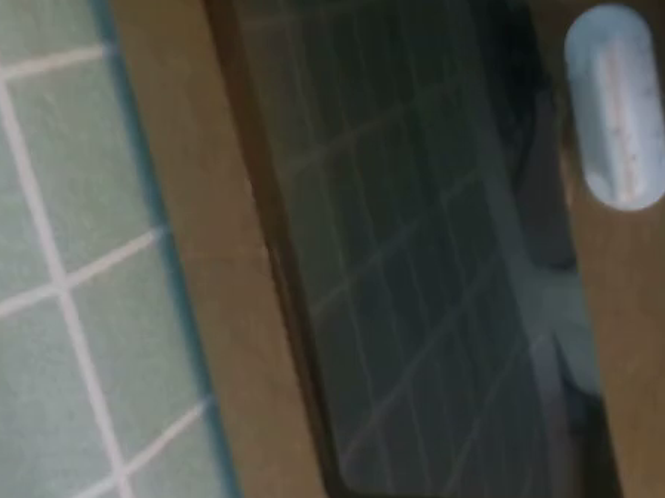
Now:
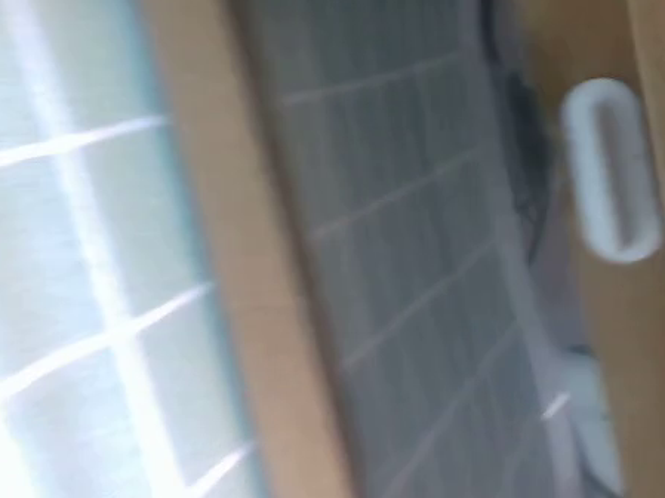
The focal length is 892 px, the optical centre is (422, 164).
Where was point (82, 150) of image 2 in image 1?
[24, 82]
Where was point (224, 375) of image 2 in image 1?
[178, 329]
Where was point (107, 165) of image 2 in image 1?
[51, 100]
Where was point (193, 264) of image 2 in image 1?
[146, 210]
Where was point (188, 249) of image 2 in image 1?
[141, 194]
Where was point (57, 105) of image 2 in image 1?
out of view
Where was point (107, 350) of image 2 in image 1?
[49, 301]
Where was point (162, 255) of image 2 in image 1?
[112, 200]
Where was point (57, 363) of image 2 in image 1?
out of view
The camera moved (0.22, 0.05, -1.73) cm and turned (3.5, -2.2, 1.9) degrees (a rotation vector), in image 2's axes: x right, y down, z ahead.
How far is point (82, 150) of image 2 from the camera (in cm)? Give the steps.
Match in image 1: (24, 82)
Lens distortion: small
Corrected for the turn = (24, 82) rotated by (-3.5, 2.2, -1.9) degrees = (64, 150)
Disparity in x = 64 - 82 = -18 px
Pixels from centre = 64 - 422 = -358 px
Depth = (focal length * move right - pixels from centre * move ahead) / disparity = (892 * 0.22 - (-358) * (-1.73)) / (-18) = (196.24 - 619.34) / (-18) = -423.1 / (-18) = 23.5 cm
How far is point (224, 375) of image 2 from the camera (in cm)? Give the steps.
Match in image 1: (178, 329)
Lens distortion: small
Corrected for the turn = (178, 329) rotated by (-3.5, 2.2, -1.9) degrees = (218, 392)
Disparity in y = 392 - 375 = 17 px
Pixels from centre = 392 - 164 = 228 px
Depth = (focal length * move down - pixels from centre * move ahead) / disparity = (892 * 0.05 - 228 * (-1.73)) / 17 = (44.6 - (-394.44)) / 17 = 439.04 / 17 = 25.8 cm
